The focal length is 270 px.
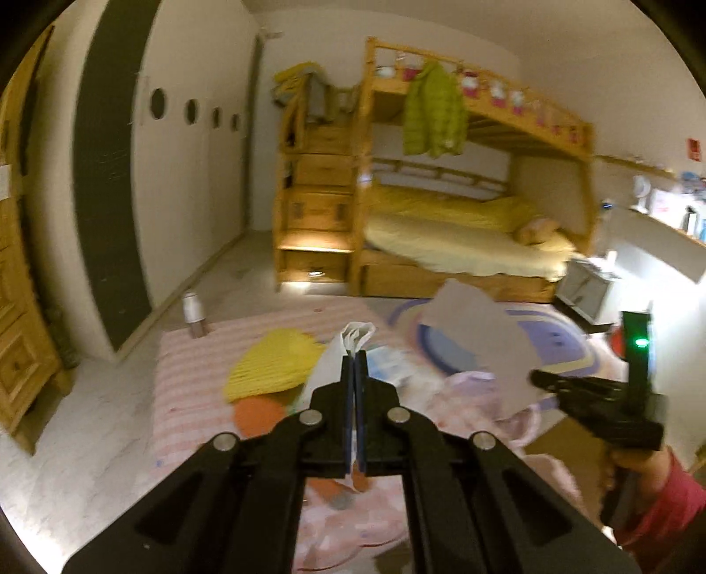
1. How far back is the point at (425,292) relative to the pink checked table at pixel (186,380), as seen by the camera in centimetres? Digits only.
121
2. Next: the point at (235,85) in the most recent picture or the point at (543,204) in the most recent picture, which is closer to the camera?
point at (235,85) in the most recent picture
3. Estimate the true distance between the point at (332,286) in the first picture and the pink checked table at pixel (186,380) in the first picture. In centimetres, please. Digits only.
132
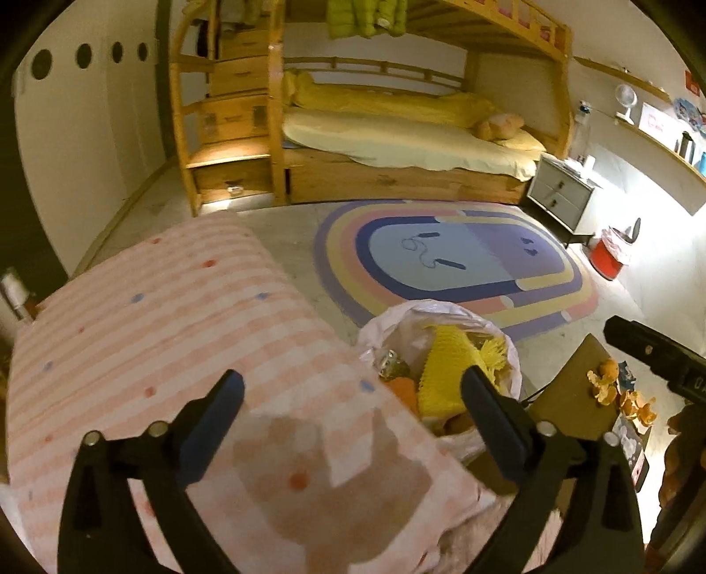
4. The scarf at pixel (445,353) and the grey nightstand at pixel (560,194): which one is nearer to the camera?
scarf
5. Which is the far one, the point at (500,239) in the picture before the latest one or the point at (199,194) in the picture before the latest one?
point at (500,239) in the picture before the latest one
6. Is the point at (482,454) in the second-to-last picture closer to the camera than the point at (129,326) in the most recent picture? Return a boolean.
true
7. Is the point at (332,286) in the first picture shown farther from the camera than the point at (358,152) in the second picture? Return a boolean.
true
